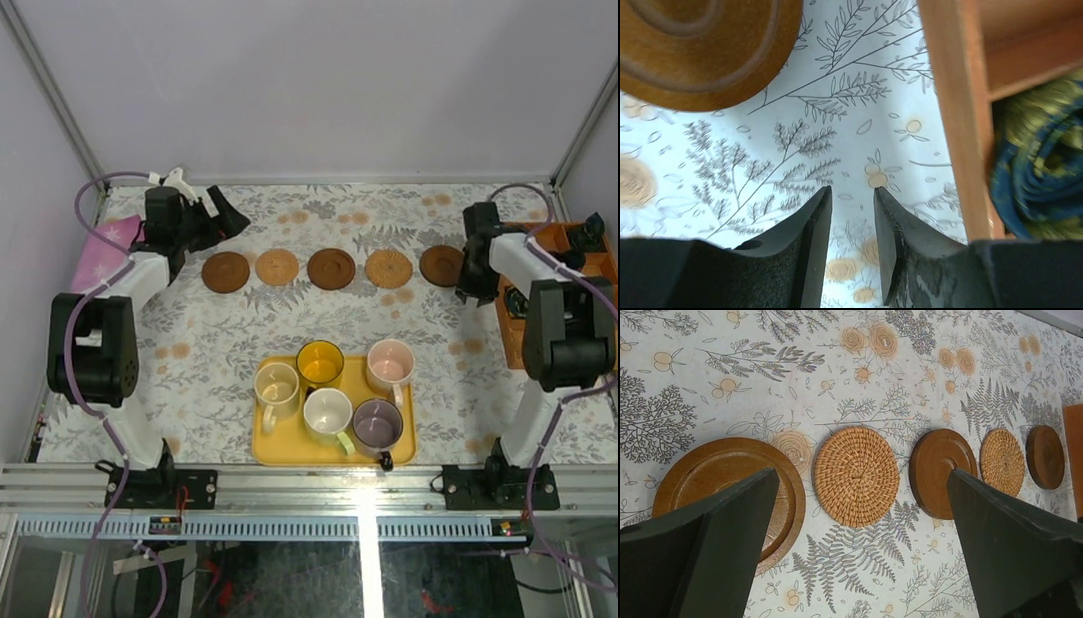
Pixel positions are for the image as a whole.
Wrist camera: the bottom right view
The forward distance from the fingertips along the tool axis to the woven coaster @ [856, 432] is 11.5 cm.
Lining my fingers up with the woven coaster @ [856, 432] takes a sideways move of 0.9 cm left.
